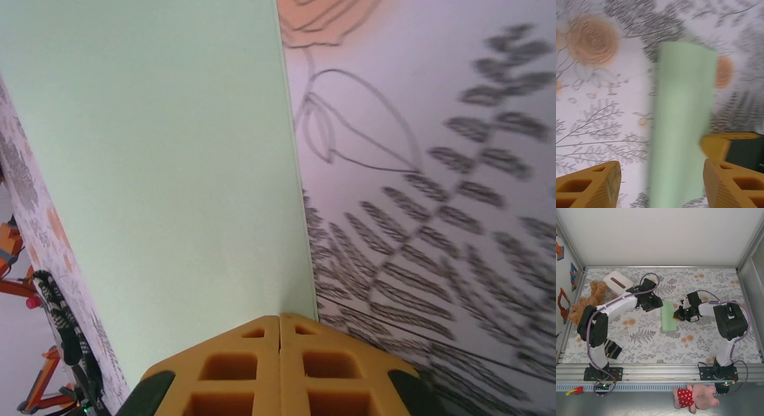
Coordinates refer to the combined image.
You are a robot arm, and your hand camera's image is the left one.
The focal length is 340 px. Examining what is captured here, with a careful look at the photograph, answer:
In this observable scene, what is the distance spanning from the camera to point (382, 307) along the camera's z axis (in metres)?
0.068

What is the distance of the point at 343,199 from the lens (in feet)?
0.220

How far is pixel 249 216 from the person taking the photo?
88mm

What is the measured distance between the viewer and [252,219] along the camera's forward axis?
8.7 cm

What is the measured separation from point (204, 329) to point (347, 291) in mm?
75

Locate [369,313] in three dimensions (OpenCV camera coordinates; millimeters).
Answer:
(19, 22, 71)

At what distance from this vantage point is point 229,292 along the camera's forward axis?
106 millimetres

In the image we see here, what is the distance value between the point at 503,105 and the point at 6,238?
760mm

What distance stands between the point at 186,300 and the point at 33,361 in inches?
29.65

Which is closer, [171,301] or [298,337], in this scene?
[298,337]

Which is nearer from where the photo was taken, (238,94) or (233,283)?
(238,94)

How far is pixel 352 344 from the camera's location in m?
0.074

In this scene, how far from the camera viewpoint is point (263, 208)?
0.273 feet

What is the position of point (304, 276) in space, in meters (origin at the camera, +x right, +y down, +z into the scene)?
(0.006, 0.017, 0.082)

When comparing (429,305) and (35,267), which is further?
(35,267)

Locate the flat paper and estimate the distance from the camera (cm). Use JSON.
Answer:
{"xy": [165, 173], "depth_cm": 11.0}

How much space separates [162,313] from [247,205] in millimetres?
97

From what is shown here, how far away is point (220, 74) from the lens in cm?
7.9
